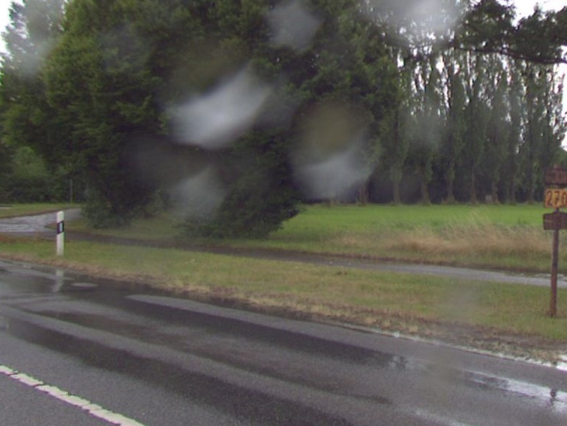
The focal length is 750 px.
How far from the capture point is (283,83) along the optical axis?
20.4m

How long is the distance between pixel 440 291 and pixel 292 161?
9766mm

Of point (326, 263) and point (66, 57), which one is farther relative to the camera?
point (66, 57)

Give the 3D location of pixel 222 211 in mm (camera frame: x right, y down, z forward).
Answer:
(-1747, -55, 22513)

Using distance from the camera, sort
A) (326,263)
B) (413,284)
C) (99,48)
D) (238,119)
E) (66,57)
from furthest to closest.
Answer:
(66,57) → (99,48) → (238,119) → (326,263) → (413,284)

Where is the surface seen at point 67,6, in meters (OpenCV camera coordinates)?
(-7.30, -6.89, 26.57)

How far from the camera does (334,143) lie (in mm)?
21515

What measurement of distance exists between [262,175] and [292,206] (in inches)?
124

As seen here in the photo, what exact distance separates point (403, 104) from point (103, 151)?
9913mm

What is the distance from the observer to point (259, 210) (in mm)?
22387

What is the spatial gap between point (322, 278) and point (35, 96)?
1630 cm

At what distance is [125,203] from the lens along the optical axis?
27.9 m

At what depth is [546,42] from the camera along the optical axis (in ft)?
49.6

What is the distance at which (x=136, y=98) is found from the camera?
23.5 meters

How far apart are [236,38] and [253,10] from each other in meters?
1.15

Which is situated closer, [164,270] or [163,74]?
[164,270]

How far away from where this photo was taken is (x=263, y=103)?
19.5 metres

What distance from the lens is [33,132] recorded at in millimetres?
26488

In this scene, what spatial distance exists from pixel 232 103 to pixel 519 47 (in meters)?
8.18

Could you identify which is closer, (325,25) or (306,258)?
(306,258)

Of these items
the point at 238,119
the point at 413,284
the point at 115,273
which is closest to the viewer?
the point at 413,284

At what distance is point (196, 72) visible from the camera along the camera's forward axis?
2064 cm

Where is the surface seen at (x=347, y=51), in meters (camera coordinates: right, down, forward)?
(1.82, -4.44, 21.02)
